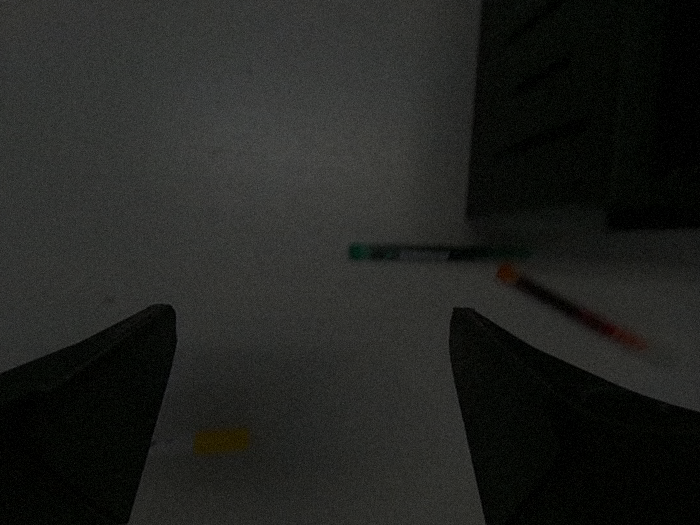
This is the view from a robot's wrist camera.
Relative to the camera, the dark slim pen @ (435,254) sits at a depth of 0.311 meters.
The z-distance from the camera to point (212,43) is 0.287 meters.
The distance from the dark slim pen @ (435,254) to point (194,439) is 0.179 meters.
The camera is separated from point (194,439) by 0.290 meters.
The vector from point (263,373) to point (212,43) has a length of 0.193 meters.
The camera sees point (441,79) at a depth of 0.313 meters.
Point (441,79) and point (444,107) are 0.017 meters apart.
